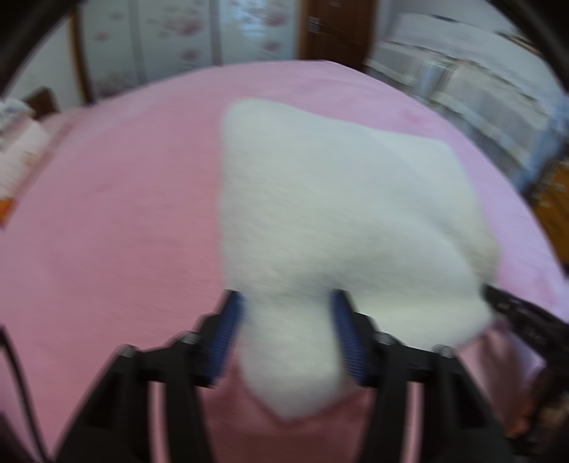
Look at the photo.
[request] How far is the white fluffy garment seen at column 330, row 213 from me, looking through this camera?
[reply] About 14.4 cm
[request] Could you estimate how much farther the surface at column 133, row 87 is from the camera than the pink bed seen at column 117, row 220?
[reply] About 107.4 cm
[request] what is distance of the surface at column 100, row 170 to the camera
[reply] About 30.0 cm
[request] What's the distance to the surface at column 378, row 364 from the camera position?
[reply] About 6.2 cm
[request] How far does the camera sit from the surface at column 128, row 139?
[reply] About 37.2 cm
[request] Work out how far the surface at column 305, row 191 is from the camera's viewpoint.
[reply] About 15.2 cm
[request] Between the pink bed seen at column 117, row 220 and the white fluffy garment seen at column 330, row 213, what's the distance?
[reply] About 24.1 cm
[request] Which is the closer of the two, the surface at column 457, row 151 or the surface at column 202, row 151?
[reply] The surface at column 202, row 151
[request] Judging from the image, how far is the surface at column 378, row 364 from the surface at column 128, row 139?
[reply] About 56.9 cm
